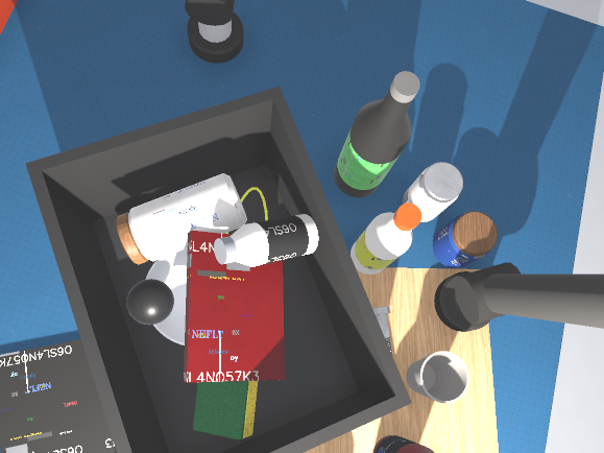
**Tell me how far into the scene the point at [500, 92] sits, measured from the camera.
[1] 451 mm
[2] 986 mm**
2

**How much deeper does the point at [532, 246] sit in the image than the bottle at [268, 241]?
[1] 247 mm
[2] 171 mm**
1

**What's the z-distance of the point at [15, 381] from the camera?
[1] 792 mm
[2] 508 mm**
1

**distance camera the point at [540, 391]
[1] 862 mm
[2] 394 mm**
1

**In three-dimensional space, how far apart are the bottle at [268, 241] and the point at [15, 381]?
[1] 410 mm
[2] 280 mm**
1

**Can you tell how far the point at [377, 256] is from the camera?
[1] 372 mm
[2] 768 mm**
2

